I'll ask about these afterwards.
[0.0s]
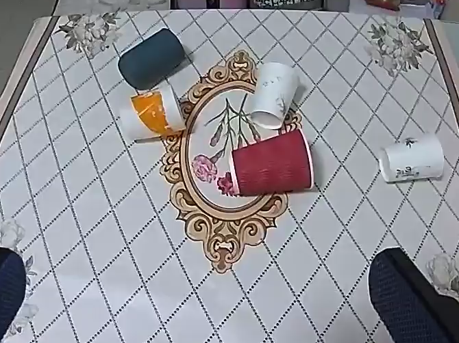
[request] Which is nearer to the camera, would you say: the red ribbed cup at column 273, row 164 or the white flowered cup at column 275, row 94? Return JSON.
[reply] {"result": "red ribbed cup"}
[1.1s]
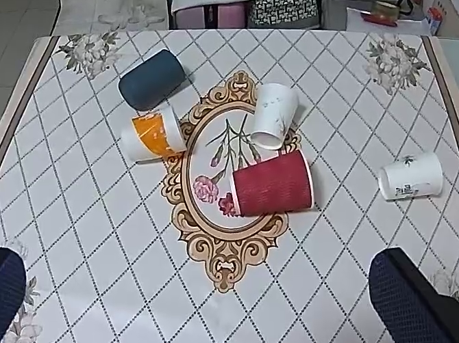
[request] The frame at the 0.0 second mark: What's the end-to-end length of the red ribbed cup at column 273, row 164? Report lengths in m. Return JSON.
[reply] {"result_m": 0.105}
